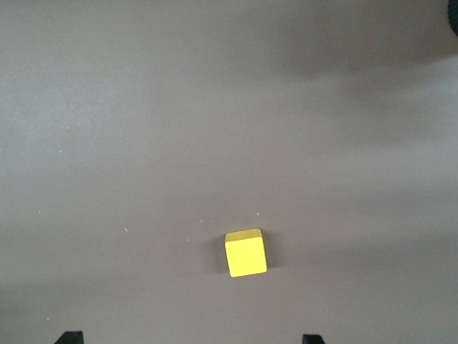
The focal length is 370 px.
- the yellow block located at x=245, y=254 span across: 5.0cm.
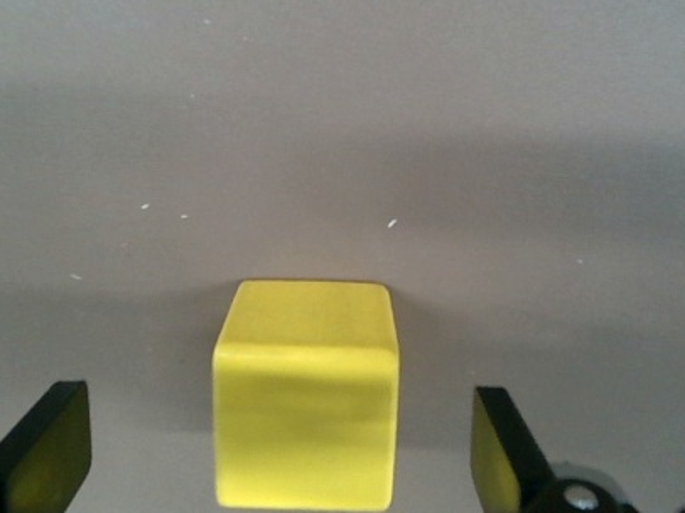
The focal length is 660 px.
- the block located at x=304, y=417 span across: 4.8cm.
